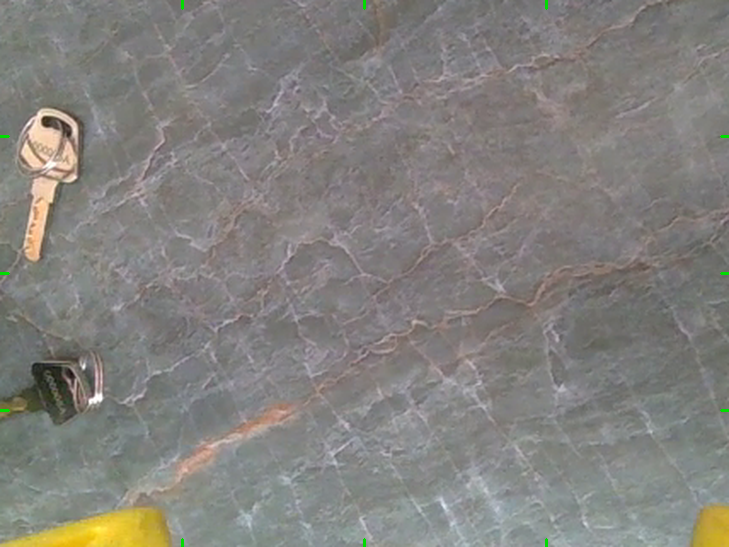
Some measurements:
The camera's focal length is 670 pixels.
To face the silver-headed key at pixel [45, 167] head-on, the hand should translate 12.8 cm to the left and 1.2 cm up.
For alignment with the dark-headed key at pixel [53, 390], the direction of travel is left.
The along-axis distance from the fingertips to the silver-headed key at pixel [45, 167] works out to 14.7 cm.
